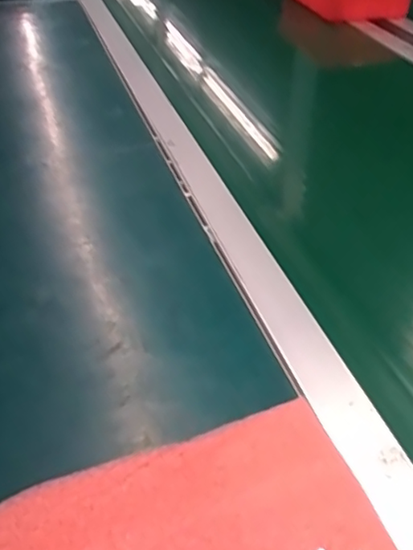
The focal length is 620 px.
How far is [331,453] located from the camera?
352 millimetres

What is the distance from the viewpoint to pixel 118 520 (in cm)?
32.6

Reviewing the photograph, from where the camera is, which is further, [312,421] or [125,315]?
[125,315]

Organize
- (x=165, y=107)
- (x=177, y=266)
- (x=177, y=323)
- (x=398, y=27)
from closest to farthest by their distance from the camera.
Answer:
(x=177, y=323) < (x=177, y=266) < (x=165, y=107) < (x=398, y=27)

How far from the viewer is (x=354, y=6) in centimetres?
106.4

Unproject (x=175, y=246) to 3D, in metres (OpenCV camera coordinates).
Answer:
(-0.027, -0.024, 0.536)

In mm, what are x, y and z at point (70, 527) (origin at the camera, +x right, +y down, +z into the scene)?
(-70, 131, 325)

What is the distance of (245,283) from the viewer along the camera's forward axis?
0.512 metres

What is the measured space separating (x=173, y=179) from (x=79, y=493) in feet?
1.169

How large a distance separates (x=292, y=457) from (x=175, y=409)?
9.1 centimetres

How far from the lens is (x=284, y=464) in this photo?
1.145 ft

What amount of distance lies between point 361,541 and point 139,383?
6.94 inches

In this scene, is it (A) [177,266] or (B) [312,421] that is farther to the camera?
(A) [177,266]

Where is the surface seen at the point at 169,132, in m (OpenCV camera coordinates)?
(-0.042, -0.162, 0.701)

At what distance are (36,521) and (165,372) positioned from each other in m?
0.133

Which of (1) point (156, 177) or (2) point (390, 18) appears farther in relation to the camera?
(2) point (390, 18)

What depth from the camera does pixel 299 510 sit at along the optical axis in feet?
1.069

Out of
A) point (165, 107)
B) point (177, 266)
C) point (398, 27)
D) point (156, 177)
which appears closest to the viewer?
point (177, 266)

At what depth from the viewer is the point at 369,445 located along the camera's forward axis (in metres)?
0.371

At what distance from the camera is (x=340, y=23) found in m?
1.097

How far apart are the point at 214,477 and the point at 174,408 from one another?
0.246 feet

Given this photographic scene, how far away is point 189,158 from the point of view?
66.6 cm

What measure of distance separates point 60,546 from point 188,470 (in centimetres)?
7.6
